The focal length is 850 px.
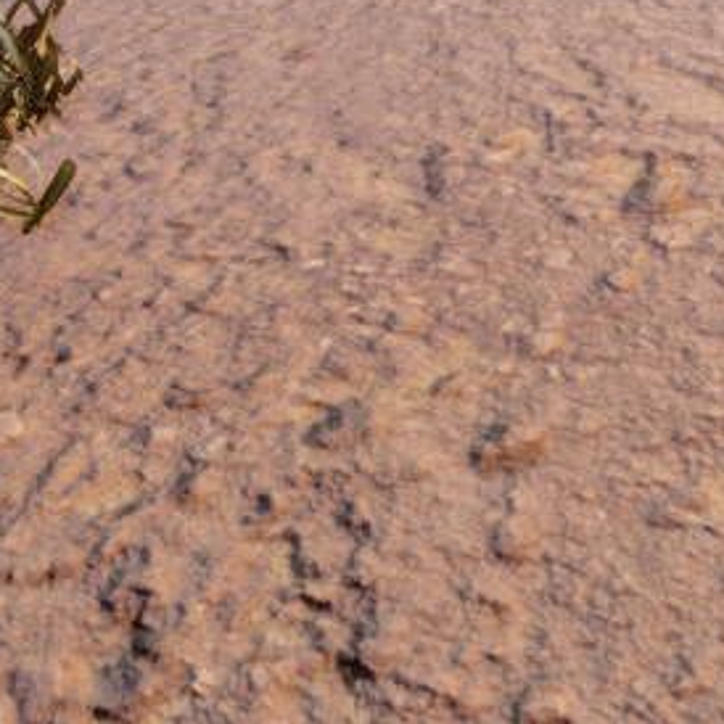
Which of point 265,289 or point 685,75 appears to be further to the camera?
point 685,75

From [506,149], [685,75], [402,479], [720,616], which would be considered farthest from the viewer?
[685,75]

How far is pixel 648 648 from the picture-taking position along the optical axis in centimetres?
243

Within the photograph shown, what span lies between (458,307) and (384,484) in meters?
1.15

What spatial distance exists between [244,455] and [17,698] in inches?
46.2

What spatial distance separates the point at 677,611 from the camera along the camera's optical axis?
8.22 ft

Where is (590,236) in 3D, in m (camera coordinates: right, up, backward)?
(1.17, 0.60, -4.33)

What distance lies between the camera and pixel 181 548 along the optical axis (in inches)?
122

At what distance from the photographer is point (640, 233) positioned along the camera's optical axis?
4.27 metres

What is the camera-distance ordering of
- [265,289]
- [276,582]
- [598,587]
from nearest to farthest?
1. [598,587]
2. [276,582]
3. [265,289]

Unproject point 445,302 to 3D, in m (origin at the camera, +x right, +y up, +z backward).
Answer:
(0.41, 0.25, -4.04)

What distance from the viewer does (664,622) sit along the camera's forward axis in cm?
249

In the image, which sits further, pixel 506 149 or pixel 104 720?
pixel 506 149

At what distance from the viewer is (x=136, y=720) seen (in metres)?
2.62

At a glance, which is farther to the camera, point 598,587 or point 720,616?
point 598,587

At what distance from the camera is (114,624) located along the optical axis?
9.52 ft

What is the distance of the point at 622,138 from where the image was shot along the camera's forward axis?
17.0ft

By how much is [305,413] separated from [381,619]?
1.08 m

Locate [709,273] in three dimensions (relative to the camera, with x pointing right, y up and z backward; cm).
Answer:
(162, 39, -388)

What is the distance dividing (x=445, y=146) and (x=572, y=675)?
12.4ft

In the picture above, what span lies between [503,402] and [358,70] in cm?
418

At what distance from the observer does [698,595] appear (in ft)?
8.30

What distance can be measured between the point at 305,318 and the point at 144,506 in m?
1.25
